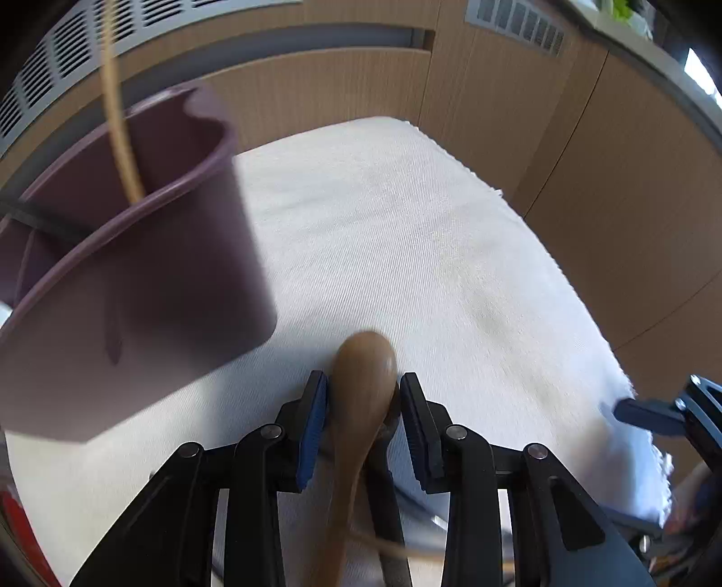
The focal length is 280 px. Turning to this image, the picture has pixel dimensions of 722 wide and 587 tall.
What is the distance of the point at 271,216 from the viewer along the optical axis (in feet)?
0.572

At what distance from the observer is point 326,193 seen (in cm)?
18.6

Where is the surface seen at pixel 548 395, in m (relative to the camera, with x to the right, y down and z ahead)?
(0.108, 0.053, 0.128)

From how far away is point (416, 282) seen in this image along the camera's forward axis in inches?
6.18

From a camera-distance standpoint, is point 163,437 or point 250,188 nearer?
point 163,437

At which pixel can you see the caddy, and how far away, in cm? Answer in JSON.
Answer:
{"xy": [136, 294], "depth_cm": 5.6}

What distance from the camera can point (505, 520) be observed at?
0.096 m

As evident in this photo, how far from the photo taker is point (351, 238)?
0.554 feet

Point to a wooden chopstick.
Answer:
(118,113)

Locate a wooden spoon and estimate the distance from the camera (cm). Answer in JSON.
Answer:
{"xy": [368, 361], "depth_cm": 10.8}

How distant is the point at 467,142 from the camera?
0.361 metres

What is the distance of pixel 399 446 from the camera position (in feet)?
0.380

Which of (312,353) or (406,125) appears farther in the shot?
(406,125)

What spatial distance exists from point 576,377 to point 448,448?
125 mm

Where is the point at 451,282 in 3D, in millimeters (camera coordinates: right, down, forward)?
(53, -13, 158)

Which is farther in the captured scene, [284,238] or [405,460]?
[284,238]

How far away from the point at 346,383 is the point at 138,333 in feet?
0.261

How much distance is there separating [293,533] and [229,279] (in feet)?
0.378

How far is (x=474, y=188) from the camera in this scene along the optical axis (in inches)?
7.77

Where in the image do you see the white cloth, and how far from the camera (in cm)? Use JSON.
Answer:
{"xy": [406, 226], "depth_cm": 17.5}

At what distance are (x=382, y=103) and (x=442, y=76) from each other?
0.299ft
